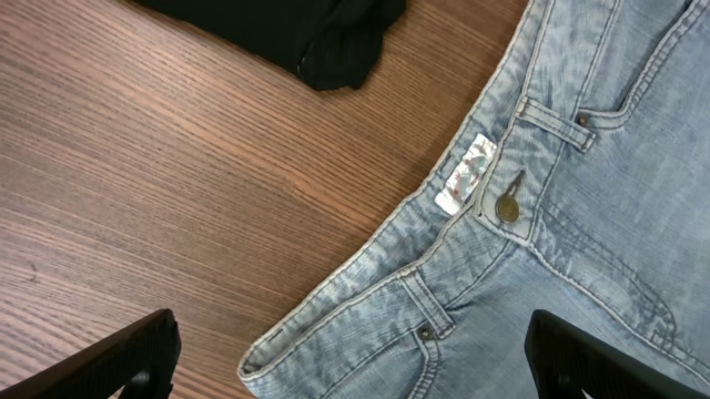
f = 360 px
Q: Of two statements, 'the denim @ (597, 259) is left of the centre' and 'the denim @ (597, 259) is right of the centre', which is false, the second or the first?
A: the first
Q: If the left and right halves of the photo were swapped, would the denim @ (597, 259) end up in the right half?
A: no
